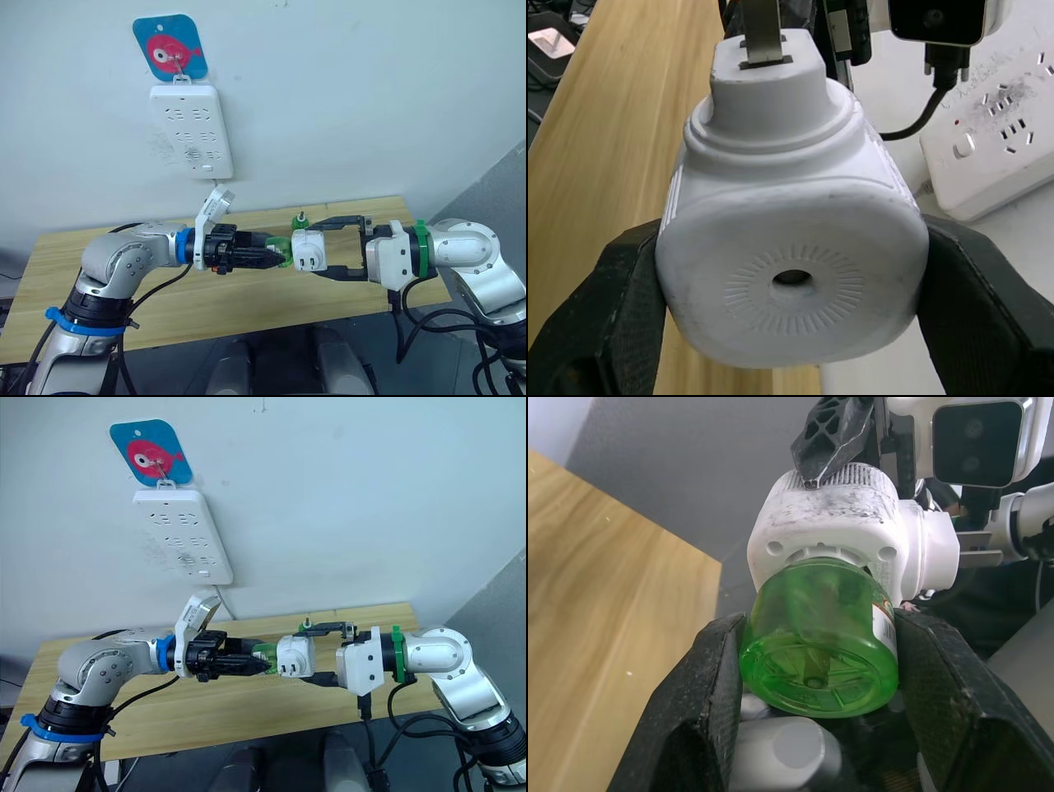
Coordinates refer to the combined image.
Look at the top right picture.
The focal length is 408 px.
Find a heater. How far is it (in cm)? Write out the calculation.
Location: (794, 246)
Edges: (684, 143), (912, 198)
Size in pixels = √((912 - 684)² + (198 - 143)²) = 235 px
Physical size ≈ 4.6 cm
Depth = focal length · physical size / size in pixels = 408 · 4.6 / 235 = 8.0 cm
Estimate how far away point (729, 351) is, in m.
0.094
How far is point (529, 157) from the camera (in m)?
0.318
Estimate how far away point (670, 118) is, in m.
0.439
